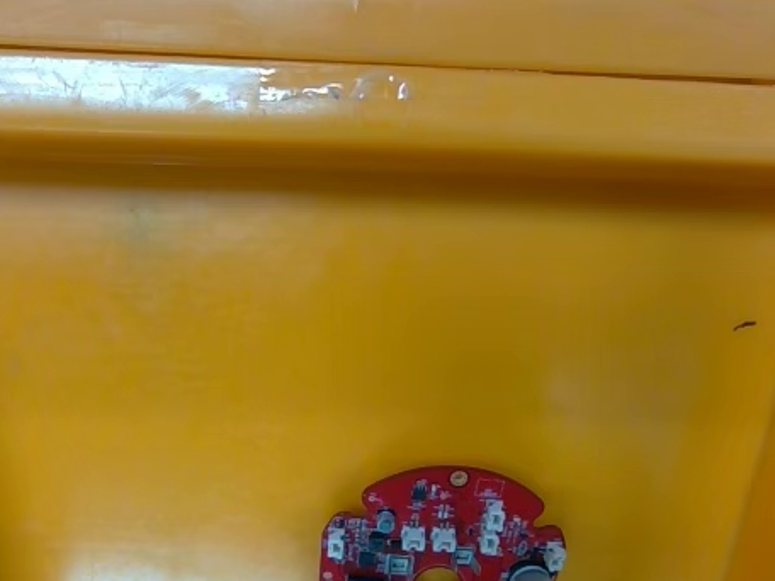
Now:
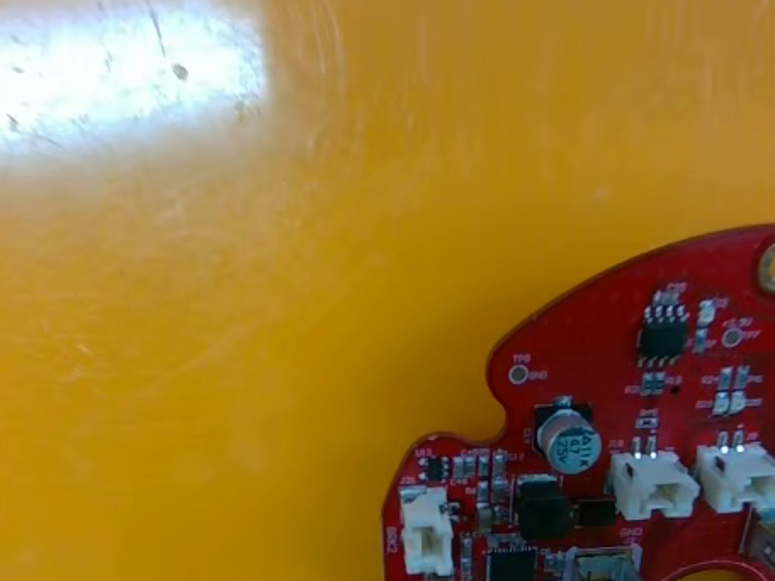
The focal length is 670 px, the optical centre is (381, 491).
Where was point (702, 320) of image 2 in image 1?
[432, 490]
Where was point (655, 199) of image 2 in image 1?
[430, 440]
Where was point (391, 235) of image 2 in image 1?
[336, 441]
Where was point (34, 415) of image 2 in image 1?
[200, 483]
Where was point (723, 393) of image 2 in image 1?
[440, 512]
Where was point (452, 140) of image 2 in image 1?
[360, 415]
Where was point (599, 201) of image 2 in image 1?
[410, 439]
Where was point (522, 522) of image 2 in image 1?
[369, 544]
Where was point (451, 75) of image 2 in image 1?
[362, 397]
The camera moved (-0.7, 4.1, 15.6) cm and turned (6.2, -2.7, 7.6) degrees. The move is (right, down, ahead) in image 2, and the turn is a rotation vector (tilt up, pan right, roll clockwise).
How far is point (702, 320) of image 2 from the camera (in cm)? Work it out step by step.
Same point in image 1: (432, 490)
Lens distortion: small
Without the rotation = (432, 490) rotated by (-6.2, 2.7, -7.6) degrees = (468, 554)
Disparity in x = 468 - 702 = -234 px
Pixels from centre = 468 - 381 = 87 px
Depth = (focal length * move right - pixels from centre * move ahead) / disparity = (670 * (-0.7) - 87 * 15.6) / (-234) = (-469 - 1357.2) / (-234) = -1826.2 / (-234) = 7.8 cm
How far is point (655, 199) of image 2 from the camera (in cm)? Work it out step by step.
Same point in image 1: (430, 440)
Lens distortion: small
Without the rotation = (430, 440) rotated by (-6.2, 2.7, -7.6) degrees = (459, 504)
Disparity in y = 504 - 199 = 305 px
Pixels from centre = 504 - 491 = 13 px
Depth = (focal length * move down - pixels from centre * move ahead) / disparity = (670 * 4.1 - 13 * 15.6) / 305 = (2747 - 202.8) / 305 = 2544.2 / 305 = 8.3 cm
